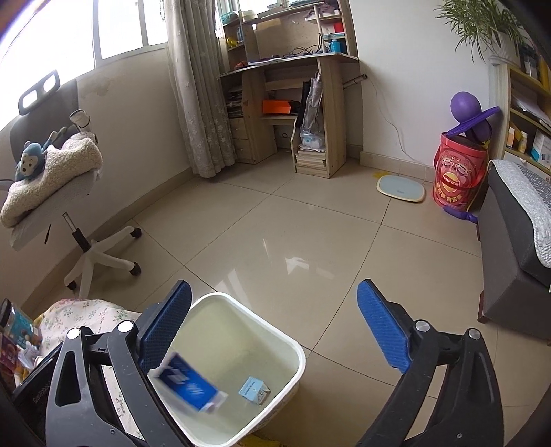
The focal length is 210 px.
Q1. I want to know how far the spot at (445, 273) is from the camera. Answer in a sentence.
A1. In camera coordinates, the spot at (445, 273) has a depth of 0.569m.

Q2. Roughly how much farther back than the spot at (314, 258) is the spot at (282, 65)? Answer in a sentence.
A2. The distance from the camera to the spot at (282, 65) exceeds that to the spot at (314, 258) by 0.297m.

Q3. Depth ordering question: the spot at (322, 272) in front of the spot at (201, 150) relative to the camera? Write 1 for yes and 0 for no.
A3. 1

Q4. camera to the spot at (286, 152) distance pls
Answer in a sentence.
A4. The camera's distance to the spot at (286, 152) comes out to 1.646m.

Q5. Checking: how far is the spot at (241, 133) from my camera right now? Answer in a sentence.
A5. The camera's distance to the spot at (241, 133) comes out to 1.405m.

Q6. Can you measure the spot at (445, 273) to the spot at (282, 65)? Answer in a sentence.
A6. As the crow flies, the spot at (445, 273) to the spot at (282, 65) is 1.386m.

